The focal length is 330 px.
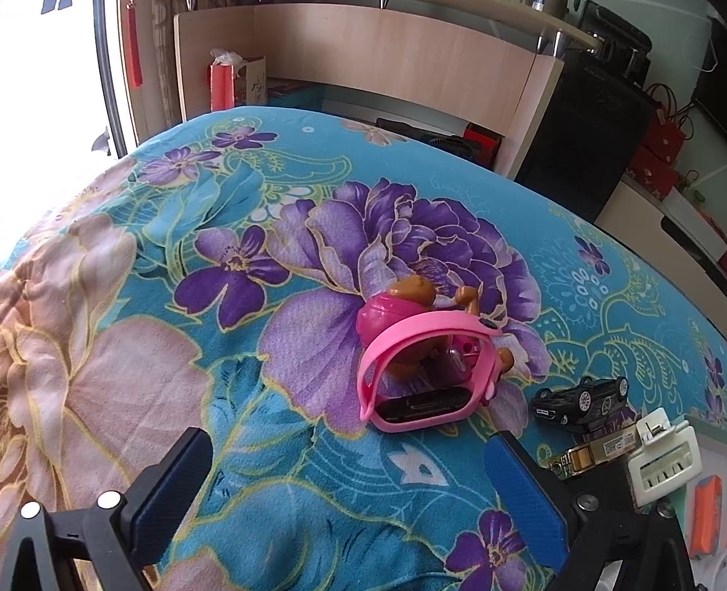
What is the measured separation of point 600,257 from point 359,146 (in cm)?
26.7

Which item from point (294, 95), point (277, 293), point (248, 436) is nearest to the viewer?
point (248, 436)

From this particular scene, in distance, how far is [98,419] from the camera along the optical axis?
10.9cm

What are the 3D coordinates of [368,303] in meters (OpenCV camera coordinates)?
(0.002, 0.004, 0.151)

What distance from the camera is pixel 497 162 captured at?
3.675ft

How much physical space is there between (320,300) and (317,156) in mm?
172

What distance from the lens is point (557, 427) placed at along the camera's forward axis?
0.152 metres

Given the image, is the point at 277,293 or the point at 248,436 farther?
the point at 277,293

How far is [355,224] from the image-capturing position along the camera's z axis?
22.6cm

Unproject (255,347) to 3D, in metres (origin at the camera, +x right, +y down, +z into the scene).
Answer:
(-0.053, 0.025, 0.154)

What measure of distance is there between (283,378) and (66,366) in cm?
12.7

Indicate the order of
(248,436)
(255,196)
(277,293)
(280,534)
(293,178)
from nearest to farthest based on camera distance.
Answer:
(280,534) < (248,436) < (277,293) < (255,196) < (293,178)

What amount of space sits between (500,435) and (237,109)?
45.5 cm

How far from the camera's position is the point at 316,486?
0.381 feet

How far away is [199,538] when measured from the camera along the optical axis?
0.090m

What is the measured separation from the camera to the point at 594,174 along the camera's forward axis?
91.4cm

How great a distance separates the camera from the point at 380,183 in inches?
10.61

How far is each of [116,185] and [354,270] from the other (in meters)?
0.227

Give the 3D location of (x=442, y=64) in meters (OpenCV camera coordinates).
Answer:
(0.313, -0.906, 1.017)

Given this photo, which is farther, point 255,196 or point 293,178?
point 293,178

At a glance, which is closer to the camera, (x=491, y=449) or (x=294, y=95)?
(x=491, y=449)

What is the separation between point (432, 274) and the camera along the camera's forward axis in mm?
208

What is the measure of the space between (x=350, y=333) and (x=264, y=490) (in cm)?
8.9
